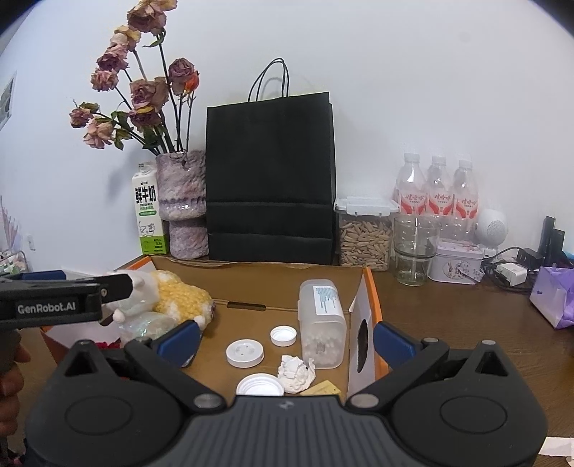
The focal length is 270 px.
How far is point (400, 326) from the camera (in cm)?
32.2
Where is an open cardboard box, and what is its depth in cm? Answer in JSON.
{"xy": [266, 283], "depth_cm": 36.2}
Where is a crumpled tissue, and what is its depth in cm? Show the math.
Position in the image: (296, 371)
Edges: (277, 372), (315, 378)
Apparent size = √((315 - 277)² + (378 - 372)²) = 38 px
Physical size ≈ 3.5 cm
Distance = focal length · physical size / apparent size = 270 · 3.5 / 38 = 24.9 cm
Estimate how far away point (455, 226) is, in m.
0.467
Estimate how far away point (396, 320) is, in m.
0.336
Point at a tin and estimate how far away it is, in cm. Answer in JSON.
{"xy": [456, 266], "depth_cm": 41.8}
